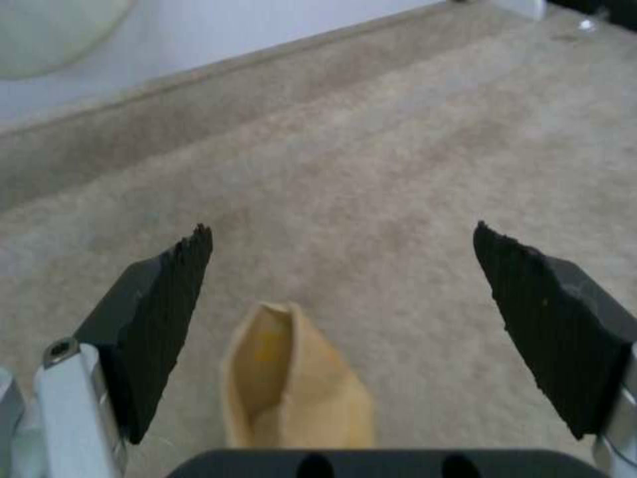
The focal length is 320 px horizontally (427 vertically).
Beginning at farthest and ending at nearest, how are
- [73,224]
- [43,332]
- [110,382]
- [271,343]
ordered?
[73,224], [43,332], [271,343], [110,382]

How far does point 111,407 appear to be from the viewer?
7.3 centimetres

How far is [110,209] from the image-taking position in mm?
370

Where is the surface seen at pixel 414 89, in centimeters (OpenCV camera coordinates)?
(15.8, -18.6, 53.6)

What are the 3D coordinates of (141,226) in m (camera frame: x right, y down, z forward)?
(-0.198, -0.011, 0.356)

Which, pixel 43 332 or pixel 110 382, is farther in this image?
pixel 43 332

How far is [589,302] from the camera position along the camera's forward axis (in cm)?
8.0

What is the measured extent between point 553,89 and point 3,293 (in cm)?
77.6

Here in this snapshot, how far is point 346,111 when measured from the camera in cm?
49.4

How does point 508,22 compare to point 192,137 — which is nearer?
point 192,137

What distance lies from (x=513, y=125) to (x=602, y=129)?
13.0 centimetres

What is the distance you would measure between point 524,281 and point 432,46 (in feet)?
2.090

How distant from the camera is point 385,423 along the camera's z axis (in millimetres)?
245

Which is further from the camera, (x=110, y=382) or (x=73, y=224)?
(x=73, y=224)

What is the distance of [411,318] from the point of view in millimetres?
297

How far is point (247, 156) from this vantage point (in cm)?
42.7

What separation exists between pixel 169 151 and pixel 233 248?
0.172m

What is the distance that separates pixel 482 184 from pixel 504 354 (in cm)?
18.3

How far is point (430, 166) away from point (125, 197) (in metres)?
0.379

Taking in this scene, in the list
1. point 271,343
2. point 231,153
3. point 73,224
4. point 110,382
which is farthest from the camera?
point 231,153

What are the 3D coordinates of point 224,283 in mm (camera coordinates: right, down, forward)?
(-93, 32, 317)

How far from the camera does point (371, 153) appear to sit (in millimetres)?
436

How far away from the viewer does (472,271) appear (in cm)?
32.8
